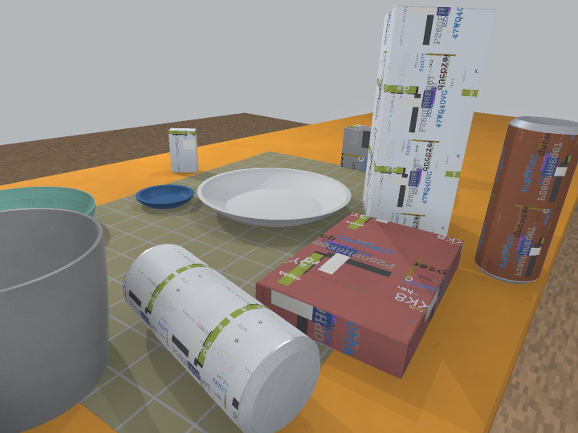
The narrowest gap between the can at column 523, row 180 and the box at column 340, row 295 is 0.6 in.
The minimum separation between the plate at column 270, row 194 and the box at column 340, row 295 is 0.8 in.
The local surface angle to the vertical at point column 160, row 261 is 73 degrees.
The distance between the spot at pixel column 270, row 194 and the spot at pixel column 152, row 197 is 5.8 in.
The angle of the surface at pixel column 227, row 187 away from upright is 57 degrees.
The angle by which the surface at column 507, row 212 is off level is 90 degrees.
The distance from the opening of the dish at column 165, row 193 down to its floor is 0.3 in.
